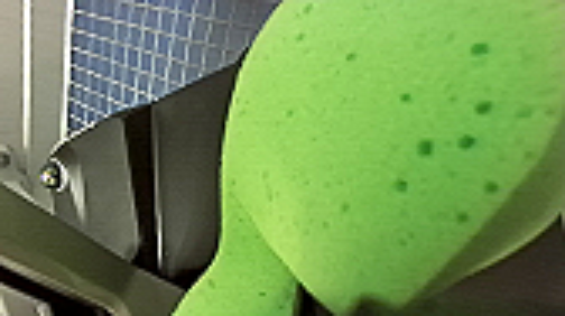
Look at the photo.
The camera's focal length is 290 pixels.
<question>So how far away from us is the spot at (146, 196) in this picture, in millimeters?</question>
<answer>Somewhere near 413 millimeters.</answer>
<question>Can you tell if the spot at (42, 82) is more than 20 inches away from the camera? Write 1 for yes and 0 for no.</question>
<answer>1</answer>
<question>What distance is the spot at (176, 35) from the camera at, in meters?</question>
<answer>That's 0.666 meters.</answer>
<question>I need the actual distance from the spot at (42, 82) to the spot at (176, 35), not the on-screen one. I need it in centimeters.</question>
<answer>Roughly 49.8 centimeters in a straight line.</answer>
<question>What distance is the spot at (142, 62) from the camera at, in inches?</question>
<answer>28.7 inches or so.</answer>
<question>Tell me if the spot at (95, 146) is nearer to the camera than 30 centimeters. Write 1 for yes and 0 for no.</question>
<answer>0</answer>
